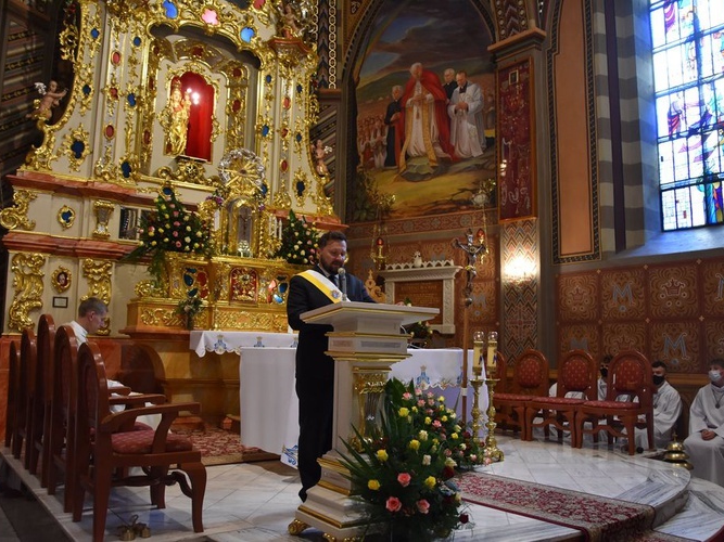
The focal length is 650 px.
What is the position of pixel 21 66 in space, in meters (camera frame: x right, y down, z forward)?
(-5.02, -3.01, 9.73)

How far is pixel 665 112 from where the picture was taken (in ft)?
33.1

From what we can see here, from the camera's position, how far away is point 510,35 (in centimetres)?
1063

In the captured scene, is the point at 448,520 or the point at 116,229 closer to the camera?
the point at 448,520

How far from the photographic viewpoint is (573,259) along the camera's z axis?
977 centimetres

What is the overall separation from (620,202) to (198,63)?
689 cm

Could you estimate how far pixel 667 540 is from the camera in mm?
3909

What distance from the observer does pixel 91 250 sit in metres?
8.54

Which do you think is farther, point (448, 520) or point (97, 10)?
point (97, 10)

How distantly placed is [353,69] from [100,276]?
21.5ft

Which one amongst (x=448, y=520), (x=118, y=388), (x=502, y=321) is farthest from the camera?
(x=502, y=321)

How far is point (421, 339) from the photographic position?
30.9 feet

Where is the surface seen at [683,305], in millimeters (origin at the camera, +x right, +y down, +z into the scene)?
(4218, 449, 8506)

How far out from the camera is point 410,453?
3.03 meters

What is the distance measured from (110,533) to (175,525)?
0.36 m

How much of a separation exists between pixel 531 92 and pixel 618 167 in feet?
5.84

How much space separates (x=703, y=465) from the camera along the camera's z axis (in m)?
7.30

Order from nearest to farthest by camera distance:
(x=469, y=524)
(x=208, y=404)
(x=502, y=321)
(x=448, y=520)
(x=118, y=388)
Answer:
1. (x=448, y=520)
2. (x=469, y=524)
3. (x=118, y=388)
4. (x=208, y=404)
5. (x=502, y=321)

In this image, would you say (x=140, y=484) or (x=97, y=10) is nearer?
(x=140, y=484)

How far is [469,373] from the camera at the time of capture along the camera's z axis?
7139 millimetres

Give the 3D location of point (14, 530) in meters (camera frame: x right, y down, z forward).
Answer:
(-2.28, 1.71, 4.34)

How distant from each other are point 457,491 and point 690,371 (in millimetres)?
6435

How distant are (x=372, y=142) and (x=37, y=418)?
8.65 m
